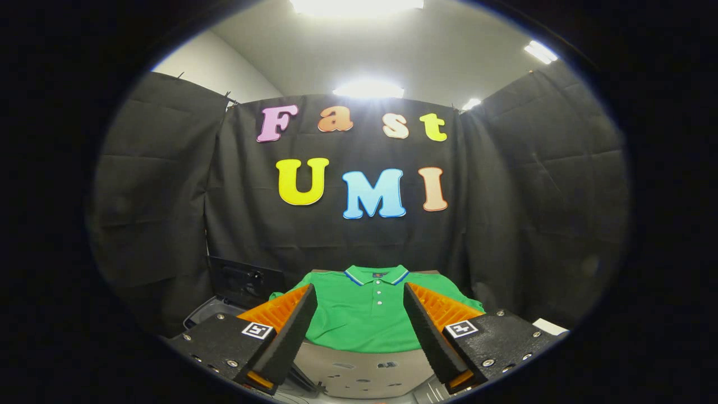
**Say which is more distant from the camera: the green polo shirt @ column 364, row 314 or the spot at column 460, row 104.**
When the green polo shirt @ column 364, row 314 and the spot at column 460, row 104 are compared by camera distance, the farther is the spot at column 460, row 104.

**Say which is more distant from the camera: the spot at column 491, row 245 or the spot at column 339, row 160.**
When the spot at column 491, row 245 and the spot at column 339, row 160 are compared by camera distance, the farther is the spot at column 339, row 160.

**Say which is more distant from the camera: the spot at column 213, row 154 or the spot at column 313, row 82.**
When the spot at column 213, row 154 and the spot at column 313, row 82 are compared by camera distance, the farther is the spot at column 313, row 82.

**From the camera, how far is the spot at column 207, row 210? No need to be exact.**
As far as I can tell, the spot at column 207, row 210 is 84 centimeters from the camera.

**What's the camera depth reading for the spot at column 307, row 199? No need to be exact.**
As far as I can tell, the spot at column 307, row 199 is 105 centimeters from the camera.

